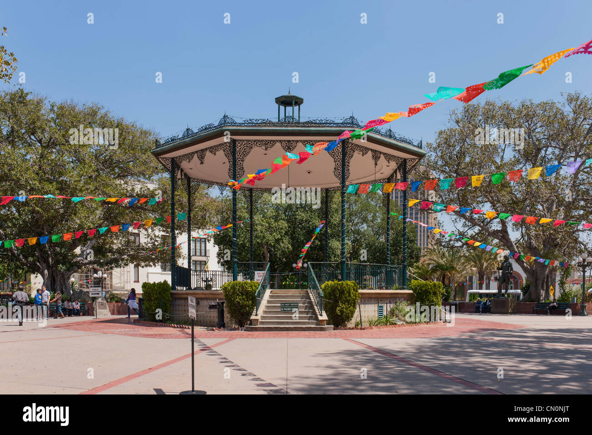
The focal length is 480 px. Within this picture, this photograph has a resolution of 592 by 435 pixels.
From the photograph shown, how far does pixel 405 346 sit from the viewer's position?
11781 mm

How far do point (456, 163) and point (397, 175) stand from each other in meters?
13.5

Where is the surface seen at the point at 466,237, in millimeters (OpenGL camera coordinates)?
(12450, -1442, -35250)

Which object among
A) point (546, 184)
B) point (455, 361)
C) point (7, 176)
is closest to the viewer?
point (455, 361)

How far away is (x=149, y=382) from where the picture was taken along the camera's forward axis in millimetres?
7234

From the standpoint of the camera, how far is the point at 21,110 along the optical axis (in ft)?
89.1

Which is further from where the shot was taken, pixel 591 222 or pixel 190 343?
pixel 591 222

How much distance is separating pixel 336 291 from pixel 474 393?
30.5ft

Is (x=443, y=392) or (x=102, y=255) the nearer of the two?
(x=443, y=392)

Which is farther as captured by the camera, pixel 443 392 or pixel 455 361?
pixel 455 361

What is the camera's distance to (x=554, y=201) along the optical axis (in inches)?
1277

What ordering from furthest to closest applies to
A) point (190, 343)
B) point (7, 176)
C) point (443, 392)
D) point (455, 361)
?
point (7, 176), point (190, 343), point (455, 361), point (443, 392)

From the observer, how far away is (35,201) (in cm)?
2473

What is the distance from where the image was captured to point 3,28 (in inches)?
488

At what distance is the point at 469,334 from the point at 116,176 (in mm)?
23359

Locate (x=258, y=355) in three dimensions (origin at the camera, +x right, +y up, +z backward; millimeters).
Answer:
(-766, -2852, -9992)

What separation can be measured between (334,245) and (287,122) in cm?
2119

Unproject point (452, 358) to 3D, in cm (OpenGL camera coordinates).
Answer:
(315, -284, -976)

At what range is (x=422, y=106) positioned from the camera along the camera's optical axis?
10.3 m

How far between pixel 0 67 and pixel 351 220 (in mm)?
36035

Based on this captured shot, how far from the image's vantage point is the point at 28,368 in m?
8.53

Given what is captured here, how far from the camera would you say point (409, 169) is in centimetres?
2066

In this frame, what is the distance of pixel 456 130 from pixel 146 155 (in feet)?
68.3
